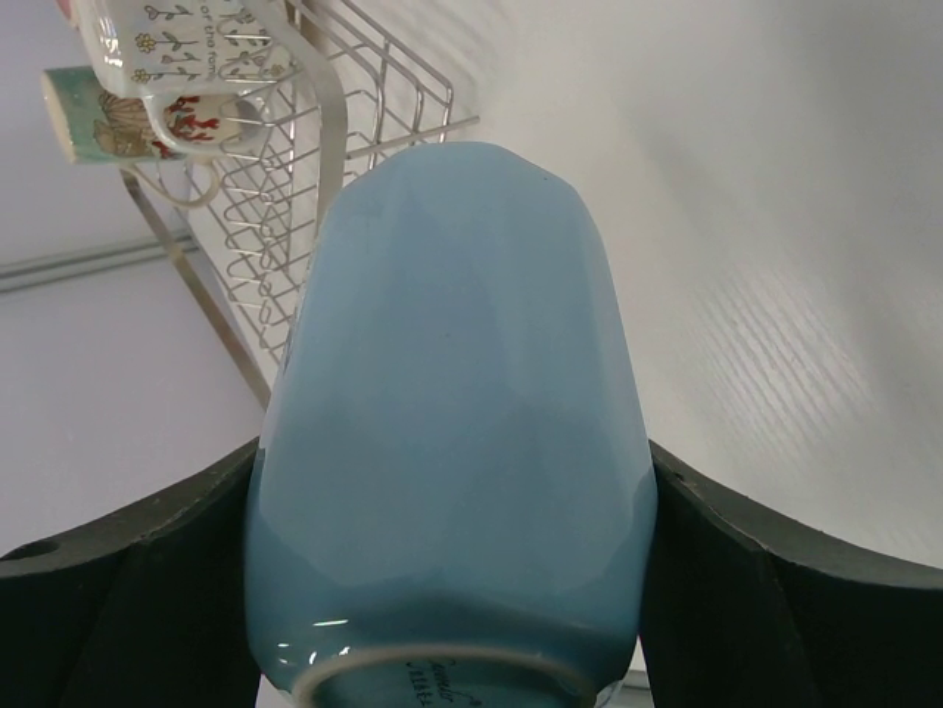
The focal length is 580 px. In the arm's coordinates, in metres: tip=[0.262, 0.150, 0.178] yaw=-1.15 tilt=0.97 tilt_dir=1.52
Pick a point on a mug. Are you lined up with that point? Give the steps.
Mug: at (158, 52)
Going straight down, the gripper lands at: (771, 295)
Gap right in the image ≈ -0.354 m
Gap up in the image ≈ 0.086 m
Image right, in the arm's axes = (cos(yaw), sin(yaw)) = (cos(-1.15), sin(-1.15)) = (0.408, -0.913)
Image up, in the arm's axes = (-sin(yaw), cos(yaw)) = (0.913, 0.408)
Move = gap right · image right + gap up · image up = -0.354 · (0.408, -0.913) + 0.086 · (0.913, 0.408) = (-0.066, 0.358) m
Goal = tip + move = (0.262, 0.150) + (-0.066, 0.358) = (0.196, 0.508) m
Distance to move = √((-0.066)² + 0.358²) = 0.364 m
Lined up (within 0.02 m)? 0.364 ≥ 0.02, so no
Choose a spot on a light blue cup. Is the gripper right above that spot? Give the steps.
Light blue cup: at (450, 524)
Going straight down, the gripper lands at: (771, 295)
Gap right in the image ≈ 0.048 m, ignoring height (the point only appears left of the landing spot because of the viewpoint)
Gap up in the image ≈ 0.030 m, ignoring height (the point only appears below the landing spot because of the viewpoint)
Image right, in the arm's axes = (cos(yaw), sin(yaw)) = (cos(-1.15), sin(-1.15)) = (0.408, -0.913)
Image up, in the arm's axes = (-sin(yaw), cos(yaw)) = (0.913, 0.408)
Move = gap right · image right + gap up · image up = 0.048 · (0.408, -0.913) + 0.030 · (0.913, 0.408) = (0.047, -0.032) m
Goal = tip + move = (0.262, 0.150) + (0.047, -0.032) = (0.309, 0.118) m
Distance to move = √(0.047² + (-0.032)²) = 0.057 m
Lined up (within 0.02 m)? 0.057 ≥ 0.02, so no
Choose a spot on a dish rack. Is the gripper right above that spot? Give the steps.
Dish rack: at (358, 96)
Going straight down, the gripper lands at: (771, 295)
Gap right in the image ≈ -0.310 m
Gap up in the image ≈ 0.059 m
Image right, in the arm's axes = (cos(yaw), sin(yaw)) = (cos(-1.15), sin(-1.15)) = (0.408, -0.913)
Image up, in the arm's axes = (-sin(yaw), cos(yaw)) = (0.913, 0.408)
Move = gap right · image right + gap up · image up = -0.310 · (0.408, -0.913) + 0.059 · (0.913, 0.408) = (-0.073, 0.307) m
Goal = tip + move = (0.262, 0.150) + (-0.073, 0.307) = (0.189, 0.457) m
Distance to move = √((-0.073)² + 0.307²) = 0.316 m
Lined up (within 0.02 m)? 0.316 ≥ 0.02, so no
